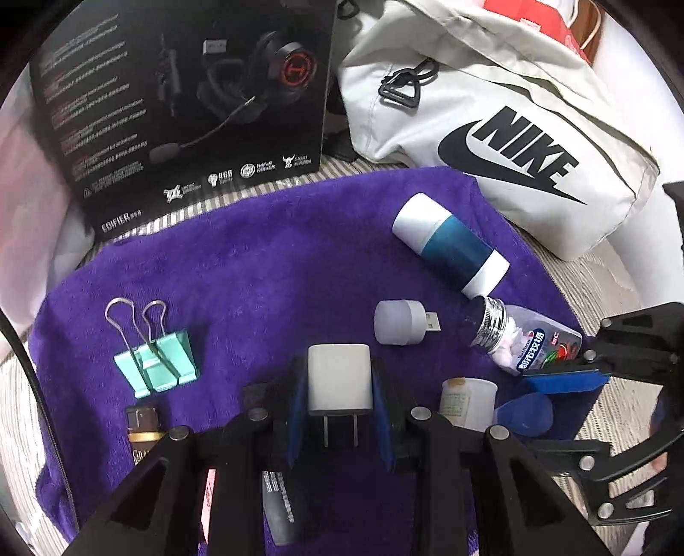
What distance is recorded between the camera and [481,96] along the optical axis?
0.135 meters

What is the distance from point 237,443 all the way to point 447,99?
23.8 centimetres

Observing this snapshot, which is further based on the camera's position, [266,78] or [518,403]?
[266,78]

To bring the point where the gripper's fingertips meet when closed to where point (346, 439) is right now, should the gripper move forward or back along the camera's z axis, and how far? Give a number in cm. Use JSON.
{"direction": "back", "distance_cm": 2.0}

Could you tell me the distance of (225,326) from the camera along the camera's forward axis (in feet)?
0.435

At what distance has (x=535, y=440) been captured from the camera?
82mm

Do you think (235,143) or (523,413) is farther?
(235,143)

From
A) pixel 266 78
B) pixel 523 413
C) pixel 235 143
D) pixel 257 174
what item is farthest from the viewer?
pixel 257 174

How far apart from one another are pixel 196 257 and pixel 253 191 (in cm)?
9.1

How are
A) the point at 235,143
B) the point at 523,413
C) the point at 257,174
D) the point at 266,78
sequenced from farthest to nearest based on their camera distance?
the point at 257,174, the point at 235,143, the point at 266,78, the point at 523,413

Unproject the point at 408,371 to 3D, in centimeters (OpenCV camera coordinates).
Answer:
(3.7, 3.9, 13.2)

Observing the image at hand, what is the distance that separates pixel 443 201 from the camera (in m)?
0.183

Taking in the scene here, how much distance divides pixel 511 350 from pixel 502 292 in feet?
0.216

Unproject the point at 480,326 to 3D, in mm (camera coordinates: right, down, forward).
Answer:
(74, 15, 121)

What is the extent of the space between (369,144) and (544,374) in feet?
0.720

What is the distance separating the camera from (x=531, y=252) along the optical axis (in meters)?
0.150

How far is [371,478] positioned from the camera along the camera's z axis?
103 mm

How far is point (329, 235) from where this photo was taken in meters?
0.166

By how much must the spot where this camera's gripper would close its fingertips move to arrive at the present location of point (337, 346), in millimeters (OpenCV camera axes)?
(0, -14, -21)

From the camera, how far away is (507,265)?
13.5 centimetres

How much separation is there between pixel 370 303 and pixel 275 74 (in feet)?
0.543

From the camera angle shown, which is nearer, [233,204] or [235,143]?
[233,204]

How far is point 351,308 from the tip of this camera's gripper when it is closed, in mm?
34

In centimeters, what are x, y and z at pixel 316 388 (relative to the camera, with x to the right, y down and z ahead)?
(-0.9, 3.7, 10.0)

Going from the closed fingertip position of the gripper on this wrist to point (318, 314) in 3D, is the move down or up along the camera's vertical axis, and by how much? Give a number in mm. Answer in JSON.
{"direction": "up", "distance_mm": 25}

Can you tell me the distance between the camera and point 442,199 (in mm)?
182

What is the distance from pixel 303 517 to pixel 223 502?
0.064 metres
